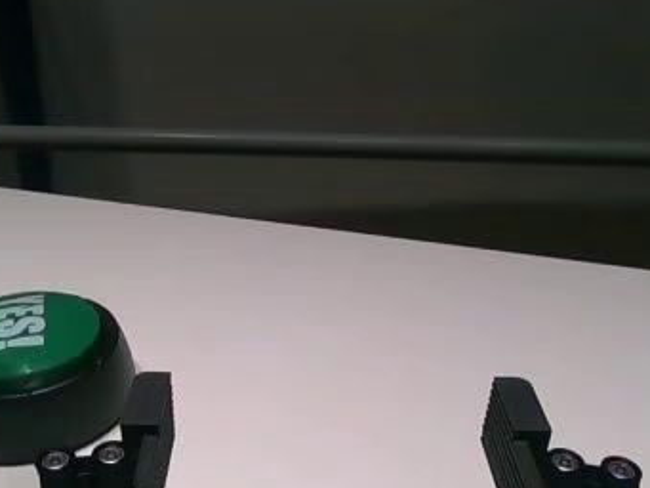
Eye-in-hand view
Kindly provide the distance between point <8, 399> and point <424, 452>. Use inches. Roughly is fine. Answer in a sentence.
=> The Euclidean distance from point <8, 399> to point <424, 452> measures 6 inches.
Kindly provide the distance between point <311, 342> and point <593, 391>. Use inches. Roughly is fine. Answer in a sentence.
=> The Euclidean distance from point <311, 342> to point <593, 391> measures 5 inches.
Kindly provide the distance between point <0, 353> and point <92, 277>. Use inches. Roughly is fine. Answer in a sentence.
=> The Euclidean distance from point <0, 353> to point <92, 277> measures 5 inches.
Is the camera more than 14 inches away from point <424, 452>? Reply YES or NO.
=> NO
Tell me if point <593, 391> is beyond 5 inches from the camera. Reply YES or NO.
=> YES
